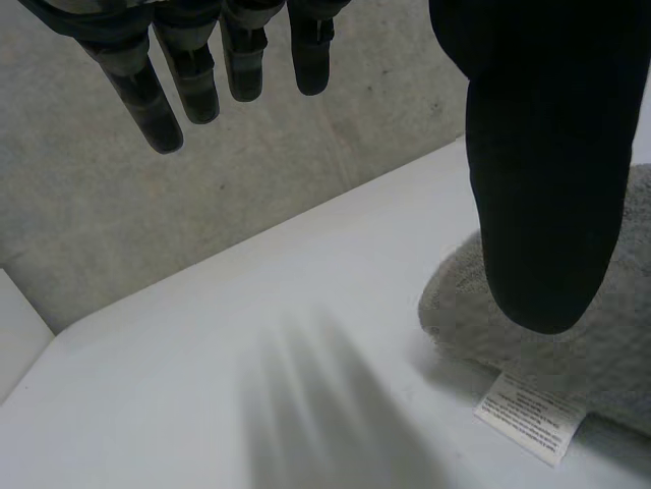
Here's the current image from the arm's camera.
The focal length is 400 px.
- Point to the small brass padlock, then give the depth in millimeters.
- I can't tell, because I don't see any small brass padlock.
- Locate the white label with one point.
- [529, 413]
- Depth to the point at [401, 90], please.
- Its depth is about 724 mm.
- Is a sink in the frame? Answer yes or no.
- no
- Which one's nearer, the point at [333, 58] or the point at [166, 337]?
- The point at [166, 337] is in front.
